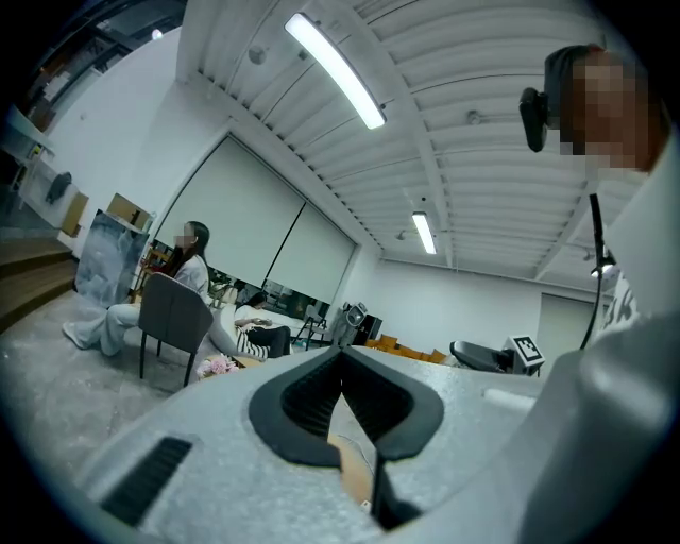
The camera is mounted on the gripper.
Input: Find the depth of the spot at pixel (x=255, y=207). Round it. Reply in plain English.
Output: From the lens, the spot at pixel (x=255, y=207) is about 2.27 m away.
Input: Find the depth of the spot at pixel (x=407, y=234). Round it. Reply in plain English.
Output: From the lens, the spot at pixel (x=407, y=234) is about 3.26 m away.
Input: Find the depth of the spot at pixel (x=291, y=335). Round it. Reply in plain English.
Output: From the lens, the spot at pixel (x=291, y=335) is about 2.82 m away.
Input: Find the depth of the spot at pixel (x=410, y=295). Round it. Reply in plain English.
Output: From the lens, the spot at pixel (x=410, y=295) is about 3.73 m away.
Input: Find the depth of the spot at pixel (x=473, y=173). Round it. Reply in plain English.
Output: From the lens, the spot at pixel (x=473, y=173) is about 1.40 m away.
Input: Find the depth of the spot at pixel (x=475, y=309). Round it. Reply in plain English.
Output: From the lens, the spot at pixel (x=475, y=309) is about 2.73 m away.
